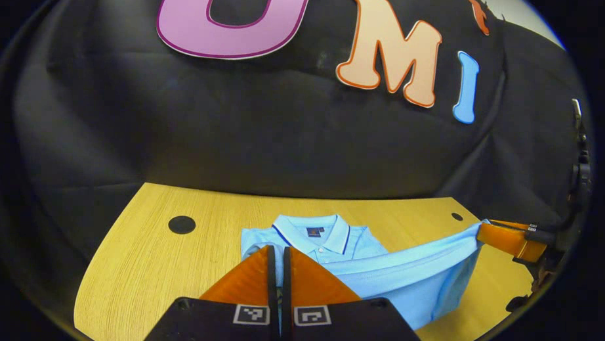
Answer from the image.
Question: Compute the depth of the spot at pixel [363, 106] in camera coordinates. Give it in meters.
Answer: 0.416 m

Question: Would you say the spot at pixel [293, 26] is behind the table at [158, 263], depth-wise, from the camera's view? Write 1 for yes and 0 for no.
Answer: 1

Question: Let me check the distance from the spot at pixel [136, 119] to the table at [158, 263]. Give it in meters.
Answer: 0.305 m

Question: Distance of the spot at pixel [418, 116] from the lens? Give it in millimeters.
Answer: 463 mm

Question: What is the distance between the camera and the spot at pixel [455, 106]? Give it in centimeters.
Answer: 46.9 cm

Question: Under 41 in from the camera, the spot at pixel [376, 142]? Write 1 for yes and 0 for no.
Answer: 1

